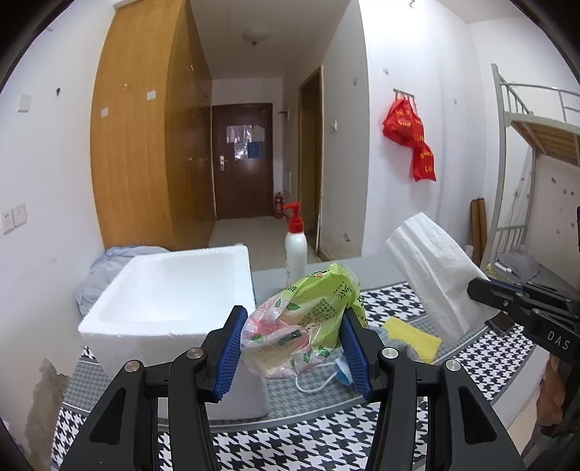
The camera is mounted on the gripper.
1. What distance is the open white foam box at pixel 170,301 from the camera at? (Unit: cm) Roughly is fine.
Looks like 30 cm.
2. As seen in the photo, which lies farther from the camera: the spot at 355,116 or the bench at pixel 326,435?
It would be the spot at 355,116.
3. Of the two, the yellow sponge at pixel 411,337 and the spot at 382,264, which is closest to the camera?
The yellow sponge at pixel 411,337 is nearer the lens.
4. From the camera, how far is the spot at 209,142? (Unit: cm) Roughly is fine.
309 cm, roughly.
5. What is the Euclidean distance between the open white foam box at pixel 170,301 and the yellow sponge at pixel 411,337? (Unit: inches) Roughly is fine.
I get 16 in.
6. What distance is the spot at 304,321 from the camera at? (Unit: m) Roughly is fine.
About 0.11 m.
